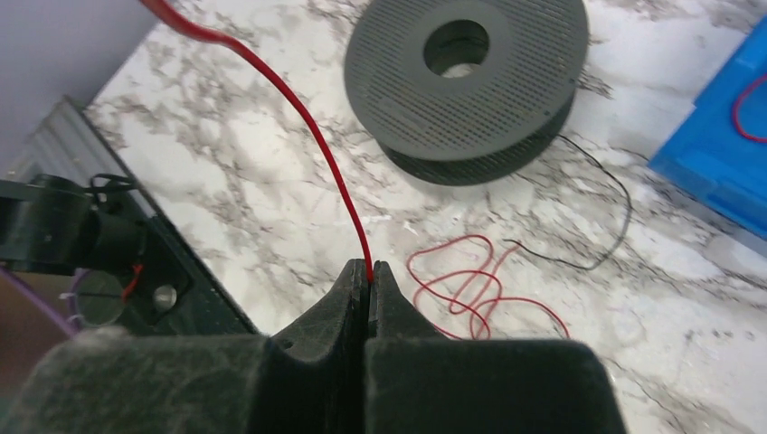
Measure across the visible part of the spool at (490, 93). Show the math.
Physical size ≈ 18.2 cm
Opposite edges: (346, 93), (575, 93)
Size in pixels = 575 - 346 = 229 px
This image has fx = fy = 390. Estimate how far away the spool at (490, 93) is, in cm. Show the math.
Depth = focal length × physical size / size in pixels = 390 × 18.2 / 229 = 31.0 cm
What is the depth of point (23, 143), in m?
0.57
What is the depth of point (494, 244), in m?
0.34
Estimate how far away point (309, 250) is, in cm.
39.4
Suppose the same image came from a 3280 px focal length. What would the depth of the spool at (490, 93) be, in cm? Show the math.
Depth = focal length × physical size / size in pixels = 3280 × 18.2 / 229 = 260.7 cm
